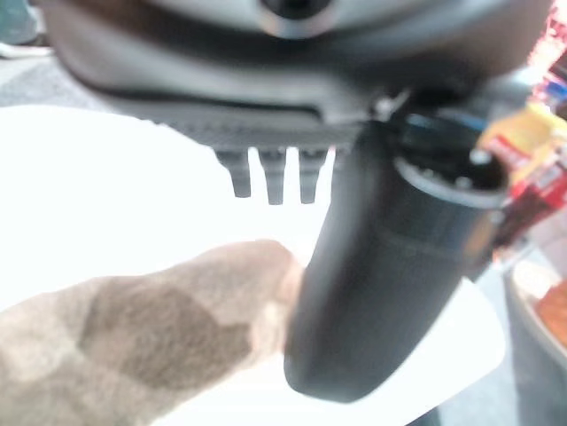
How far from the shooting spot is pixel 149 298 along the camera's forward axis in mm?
112

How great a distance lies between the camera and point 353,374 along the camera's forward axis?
0.072 metres

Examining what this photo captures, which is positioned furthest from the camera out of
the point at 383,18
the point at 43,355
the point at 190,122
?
the point at 43,355

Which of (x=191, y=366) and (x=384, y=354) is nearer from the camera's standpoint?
(x=384, y=354)

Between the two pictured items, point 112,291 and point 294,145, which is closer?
point 294,145

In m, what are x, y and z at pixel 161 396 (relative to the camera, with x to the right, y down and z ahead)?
(-0.050, 0.064, 0.100)

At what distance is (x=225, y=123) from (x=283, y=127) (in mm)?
13

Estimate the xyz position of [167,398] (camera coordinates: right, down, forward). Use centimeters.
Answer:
(-4.8, 6.5, 10.0)

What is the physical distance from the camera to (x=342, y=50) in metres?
0.042

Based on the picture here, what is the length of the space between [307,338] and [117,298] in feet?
0.277

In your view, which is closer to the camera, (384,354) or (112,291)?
(384,354)

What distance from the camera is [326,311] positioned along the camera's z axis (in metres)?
0.066

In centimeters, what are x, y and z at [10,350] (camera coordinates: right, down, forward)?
(-9.7, 4.3, 8.8)

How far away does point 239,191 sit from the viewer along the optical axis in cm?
14.8

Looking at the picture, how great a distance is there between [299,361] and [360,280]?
3.6 centimetres

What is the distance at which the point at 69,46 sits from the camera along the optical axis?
0.150 feet

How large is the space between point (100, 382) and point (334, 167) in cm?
11.9

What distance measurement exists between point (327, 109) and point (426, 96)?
1.9cm

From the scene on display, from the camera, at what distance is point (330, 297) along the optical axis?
2.54 inches

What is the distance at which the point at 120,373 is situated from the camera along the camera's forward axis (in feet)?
0.321

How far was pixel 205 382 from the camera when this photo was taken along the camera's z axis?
0.104 m

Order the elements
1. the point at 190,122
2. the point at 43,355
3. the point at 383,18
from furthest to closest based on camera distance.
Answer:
the point at 43,355, the point at 190,122, the point at 383,18
